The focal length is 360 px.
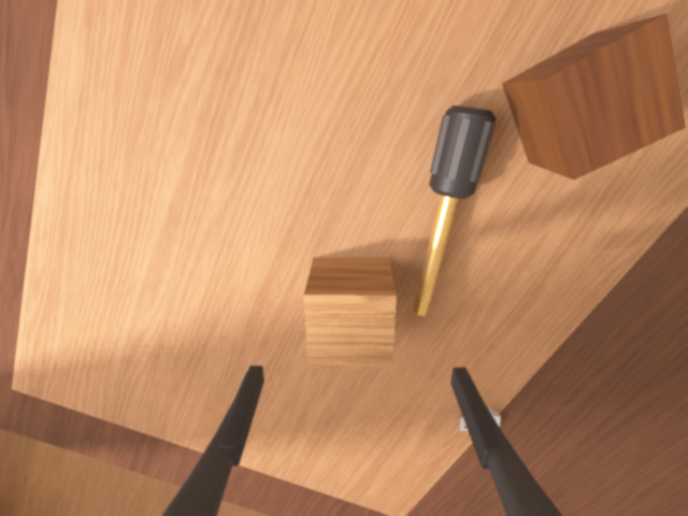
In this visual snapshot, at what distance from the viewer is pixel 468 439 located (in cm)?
28.8

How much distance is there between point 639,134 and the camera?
14.9 cm

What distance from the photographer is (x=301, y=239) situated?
221 mm

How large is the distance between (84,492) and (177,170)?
2170mm

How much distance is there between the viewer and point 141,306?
0.804 ft

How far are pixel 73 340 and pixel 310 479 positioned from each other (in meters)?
0.220

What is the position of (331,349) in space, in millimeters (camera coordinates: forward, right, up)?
(197, -7, -50)

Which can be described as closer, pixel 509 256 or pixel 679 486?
pixel 509 256

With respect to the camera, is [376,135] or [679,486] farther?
[679,486]

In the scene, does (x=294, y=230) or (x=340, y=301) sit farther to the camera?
(x=294, y=230)

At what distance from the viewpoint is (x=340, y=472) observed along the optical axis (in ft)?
1.011

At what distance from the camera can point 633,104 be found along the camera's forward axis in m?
0.145

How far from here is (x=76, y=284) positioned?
239 mm

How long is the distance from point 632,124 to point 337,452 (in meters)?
0.291

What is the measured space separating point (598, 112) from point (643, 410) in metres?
0.248

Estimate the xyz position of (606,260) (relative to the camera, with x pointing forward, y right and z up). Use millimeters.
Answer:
(222, 162, -2)

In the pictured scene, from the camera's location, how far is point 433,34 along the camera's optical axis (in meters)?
0.176
